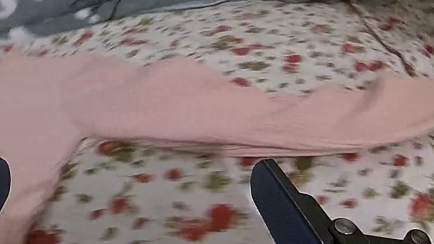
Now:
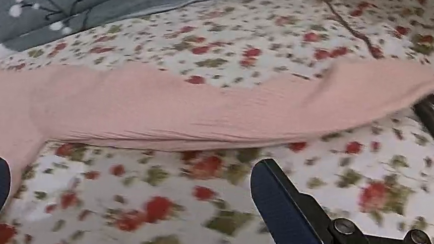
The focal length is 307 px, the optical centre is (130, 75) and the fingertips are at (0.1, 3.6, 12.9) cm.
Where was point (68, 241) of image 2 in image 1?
out of view
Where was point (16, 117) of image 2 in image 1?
[45, 107]
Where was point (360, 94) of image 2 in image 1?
[401, 109]
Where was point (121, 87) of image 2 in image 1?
[160, 83]
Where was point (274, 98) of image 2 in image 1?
[322, 107]
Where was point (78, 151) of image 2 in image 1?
[124, 151]
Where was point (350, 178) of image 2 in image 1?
[401, 189]
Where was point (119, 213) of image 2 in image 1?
[180, 221]
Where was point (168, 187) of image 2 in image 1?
[230, 194]
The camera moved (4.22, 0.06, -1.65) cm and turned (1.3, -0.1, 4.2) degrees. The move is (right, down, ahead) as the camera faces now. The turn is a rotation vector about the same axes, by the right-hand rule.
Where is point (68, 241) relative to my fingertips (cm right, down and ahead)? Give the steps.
Match in image 1: out of view, so can't triangulate
Depth ≈ 16.4 cm
Right of the camera ≈ -3.8 cm
Down from the camera ≈ 10.1 cm
From the fingertips = (right, down, depth) - fingertips = (-3.8, 10.1, 16.4) - (0.1, 3.6, 12.9) = (-3.9, 6.5, 3.5) cm
Between the fingers? no
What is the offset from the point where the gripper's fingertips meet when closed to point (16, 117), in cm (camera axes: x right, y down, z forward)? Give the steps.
Match in image 1: (45, 107)
Lens distortion: too large to triangulate
Depth ≈ 31.6 cm
Right of the camera ≈ -12.3 cm
Down from the camera ≈ 4.5 cm
From the fingertips = (right, down, depth) - fingertips = (-12.3, 4.5, 31.6) - (0.1, 3.6, 12.9) = (-12.4, 0.9, 18.7) cm
Between the fingers? no
